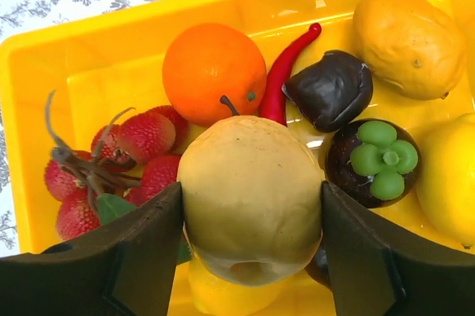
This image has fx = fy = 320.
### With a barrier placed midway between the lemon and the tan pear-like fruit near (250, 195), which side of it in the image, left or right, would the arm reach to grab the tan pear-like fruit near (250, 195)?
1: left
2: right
1: left

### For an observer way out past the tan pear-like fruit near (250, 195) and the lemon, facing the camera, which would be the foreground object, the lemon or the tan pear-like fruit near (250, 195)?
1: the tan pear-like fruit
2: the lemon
2: the lemon

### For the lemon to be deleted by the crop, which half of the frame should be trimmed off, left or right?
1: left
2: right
2: right

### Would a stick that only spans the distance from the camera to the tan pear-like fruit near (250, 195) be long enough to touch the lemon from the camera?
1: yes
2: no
2: no

